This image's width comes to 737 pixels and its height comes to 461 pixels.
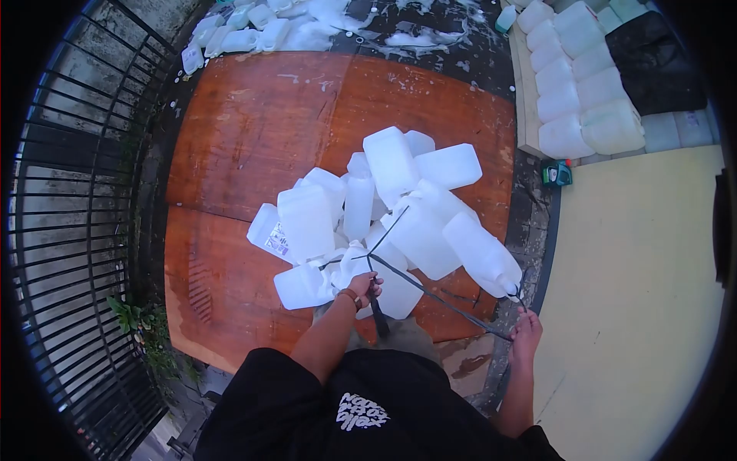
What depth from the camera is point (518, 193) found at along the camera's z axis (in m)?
1.433

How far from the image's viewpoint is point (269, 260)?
1.342 m

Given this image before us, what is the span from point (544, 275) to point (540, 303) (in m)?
0.218

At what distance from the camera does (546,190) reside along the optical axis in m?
1.473

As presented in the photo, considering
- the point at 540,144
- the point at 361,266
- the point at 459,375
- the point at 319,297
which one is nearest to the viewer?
the point at 361,266

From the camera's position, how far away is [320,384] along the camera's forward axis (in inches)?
12.91

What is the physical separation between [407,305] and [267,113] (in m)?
1.375

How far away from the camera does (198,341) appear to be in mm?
1360

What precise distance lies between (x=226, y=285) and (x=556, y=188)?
2564 millimetres

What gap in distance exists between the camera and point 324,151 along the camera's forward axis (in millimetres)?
1305

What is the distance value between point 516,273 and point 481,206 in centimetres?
96.9

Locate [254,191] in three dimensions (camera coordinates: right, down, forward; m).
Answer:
(-0.723, -0.238, 1.304)

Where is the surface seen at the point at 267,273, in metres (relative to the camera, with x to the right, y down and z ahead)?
(-0.650, 0.270, 1.344)

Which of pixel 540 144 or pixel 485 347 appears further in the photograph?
pixel 485 347

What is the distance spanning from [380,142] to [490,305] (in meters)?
1.346

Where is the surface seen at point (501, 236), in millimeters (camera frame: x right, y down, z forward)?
(878, 43, 1434)

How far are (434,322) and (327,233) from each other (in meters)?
1.012

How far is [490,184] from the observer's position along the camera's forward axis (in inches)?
54.96

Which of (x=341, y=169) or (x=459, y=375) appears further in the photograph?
(x=459, y=375)

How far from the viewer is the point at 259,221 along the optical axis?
888 millimetres

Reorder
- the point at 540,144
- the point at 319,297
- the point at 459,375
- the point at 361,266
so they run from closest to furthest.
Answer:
the point at 361,266
the point at 319,297
the point at 540,144
the point at 459,375

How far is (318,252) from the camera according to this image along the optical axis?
0.904 metres
